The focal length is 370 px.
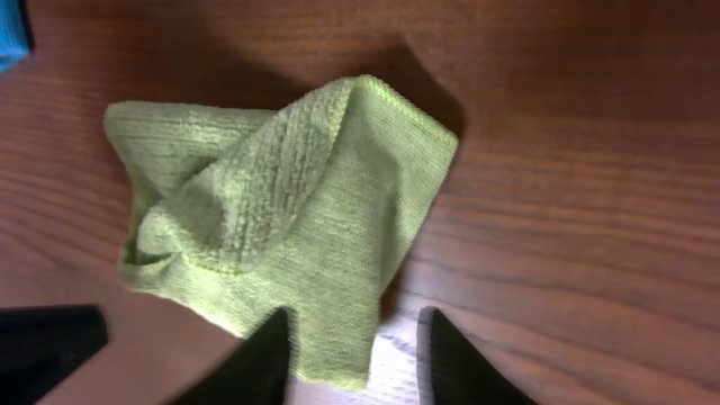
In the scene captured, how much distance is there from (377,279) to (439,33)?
0.111 m

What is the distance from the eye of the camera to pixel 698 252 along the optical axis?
5.60 inches

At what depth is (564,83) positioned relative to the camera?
0.481 ft

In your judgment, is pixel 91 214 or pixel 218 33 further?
pixel 91 214

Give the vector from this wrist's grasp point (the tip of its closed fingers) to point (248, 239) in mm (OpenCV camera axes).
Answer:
(-44, -19, 53)

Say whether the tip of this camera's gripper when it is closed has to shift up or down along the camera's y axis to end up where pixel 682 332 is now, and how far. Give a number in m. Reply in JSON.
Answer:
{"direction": "down", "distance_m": 0.019}

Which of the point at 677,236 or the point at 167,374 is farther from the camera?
the point at 167,374

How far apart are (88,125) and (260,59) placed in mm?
139

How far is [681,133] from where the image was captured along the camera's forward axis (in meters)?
0.137

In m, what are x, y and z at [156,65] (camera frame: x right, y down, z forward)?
(-0.116, -0.079, 0.211)

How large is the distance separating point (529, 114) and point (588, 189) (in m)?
0.040

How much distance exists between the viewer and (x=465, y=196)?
168 millimetres

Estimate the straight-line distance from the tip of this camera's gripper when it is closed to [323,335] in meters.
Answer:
0.064

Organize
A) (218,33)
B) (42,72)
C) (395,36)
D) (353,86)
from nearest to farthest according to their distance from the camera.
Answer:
(353,86) < (395,36) < (218,33) < (42,72)

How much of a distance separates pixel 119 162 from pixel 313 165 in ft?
0.546

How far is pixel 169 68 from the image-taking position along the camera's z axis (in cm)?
20.9

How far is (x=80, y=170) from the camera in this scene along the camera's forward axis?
250mm

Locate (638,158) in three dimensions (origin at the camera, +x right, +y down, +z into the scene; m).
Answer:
(0.111, -0.017, 0.143)

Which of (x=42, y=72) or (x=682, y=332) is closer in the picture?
(x=682, y=332)

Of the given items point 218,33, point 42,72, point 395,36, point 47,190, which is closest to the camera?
point 395,36

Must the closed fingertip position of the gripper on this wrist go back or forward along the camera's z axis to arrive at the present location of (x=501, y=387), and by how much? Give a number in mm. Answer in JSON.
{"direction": "back", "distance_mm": 37}

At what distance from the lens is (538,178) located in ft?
0.512

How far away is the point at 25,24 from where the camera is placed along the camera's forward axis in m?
0.241

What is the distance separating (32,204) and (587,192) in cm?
36.3

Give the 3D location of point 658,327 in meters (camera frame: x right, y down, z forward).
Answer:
(0.127, 0.053, 0.151)

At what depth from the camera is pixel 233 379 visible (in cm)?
6.1

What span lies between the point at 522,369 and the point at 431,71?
0.480 feet
